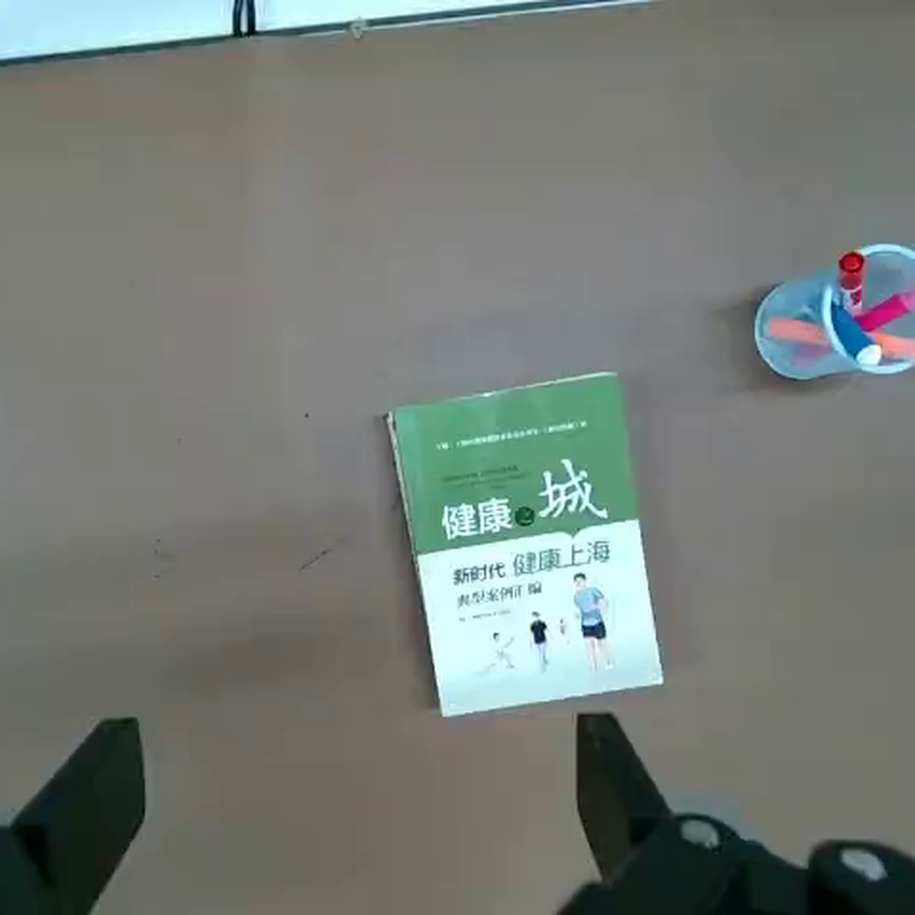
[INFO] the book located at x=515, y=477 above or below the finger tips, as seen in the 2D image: above
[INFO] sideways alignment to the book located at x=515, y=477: 89 mm to the right
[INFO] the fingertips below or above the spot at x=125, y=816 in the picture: above
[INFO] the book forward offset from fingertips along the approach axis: 405 mm
